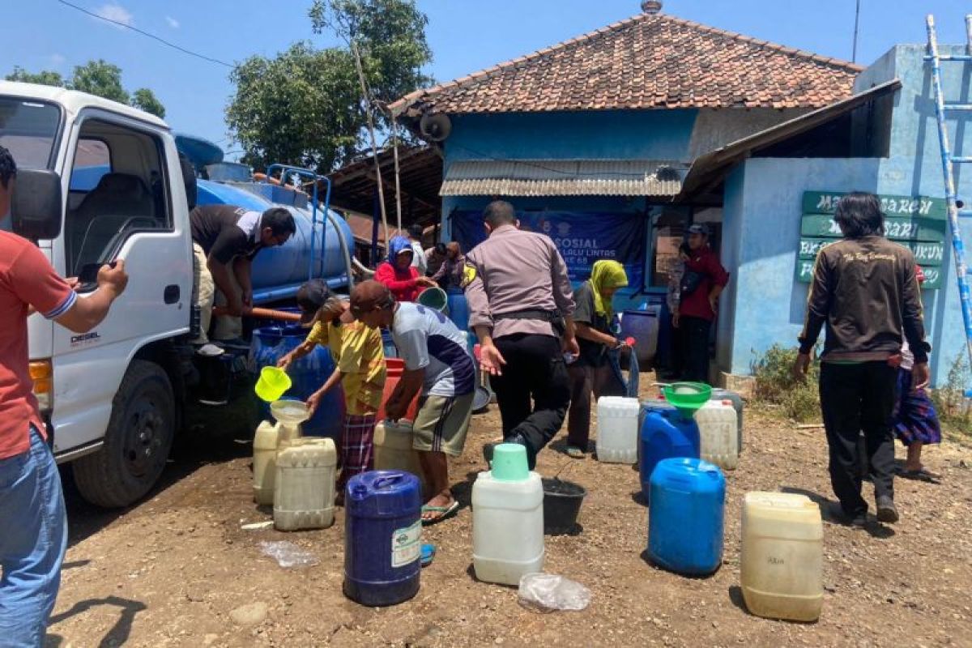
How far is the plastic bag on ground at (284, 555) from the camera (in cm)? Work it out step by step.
Edges: (262, 554), (312, 554)
Actual span ≈ 25.0 cm
Apparent span = 312 − 262 = 50 px
Focal length ≈ 710 px
Depth = focal length × actual span ÷ apparent span = 710 × 25.0 ÷ 50 = 355.0 cm
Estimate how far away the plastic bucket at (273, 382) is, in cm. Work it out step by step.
Edges: (254, 384), (291, 384)
Actual span ≈ 22.1 cm
Apparent span = 291 − 254 = 37 px
Depth = focal length × actual span ÷ apparent span = 710 × 22.1 ÷ 37 = 424.1 cm
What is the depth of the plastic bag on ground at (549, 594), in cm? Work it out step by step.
Edges: (518, 587), (591, 599)
Actual span ≈ 32.2 cm
Apparent span = √((591 − 518)² + (599 − 587)²) = 74 px
Depth = focal length × actual span ÷ apparent span = 710 × 32.2 ÷ 74 = 308.9 cm
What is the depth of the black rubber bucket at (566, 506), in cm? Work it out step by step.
Edges: (556, 478), (556, 535)
Actual span ≈ 30.9 cm
Apparent span = 535 − 478 = 57 px
Depth = focal length × actual span ÷ apparent span = 710 × 30.9 ÷ 57 = 384.9 cm
